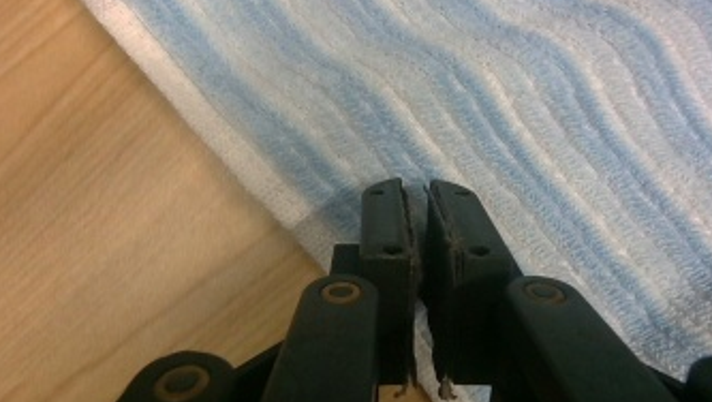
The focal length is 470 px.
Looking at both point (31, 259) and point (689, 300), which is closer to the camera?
point (689, 300)

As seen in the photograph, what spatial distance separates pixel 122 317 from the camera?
115 mm

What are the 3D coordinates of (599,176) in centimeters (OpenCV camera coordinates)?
(5.3, -0.5, 10.0)

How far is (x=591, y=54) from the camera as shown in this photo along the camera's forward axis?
0.332 ft

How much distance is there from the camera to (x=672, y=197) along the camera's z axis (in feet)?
0.327

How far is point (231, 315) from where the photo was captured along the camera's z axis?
0.374ft

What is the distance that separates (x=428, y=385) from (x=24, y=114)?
0.118 m

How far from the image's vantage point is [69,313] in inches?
4.56

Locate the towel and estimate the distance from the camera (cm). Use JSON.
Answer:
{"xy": [561, 78], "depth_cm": 9.8}

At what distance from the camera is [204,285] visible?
115 mm

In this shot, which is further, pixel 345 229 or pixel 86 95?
pixel 86 95

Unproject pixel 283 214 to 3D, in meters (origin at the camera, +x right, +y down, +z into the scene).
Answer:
(-0.015, 0.003, 0.098)

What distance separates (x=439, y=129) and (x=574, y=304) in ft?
0.153

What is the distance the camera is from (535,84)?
97 mm

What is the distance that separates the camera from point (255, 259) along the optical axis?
0.115m

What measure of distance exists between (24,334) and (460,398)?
106 mm

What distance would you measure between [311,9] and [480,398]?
0.331 ft
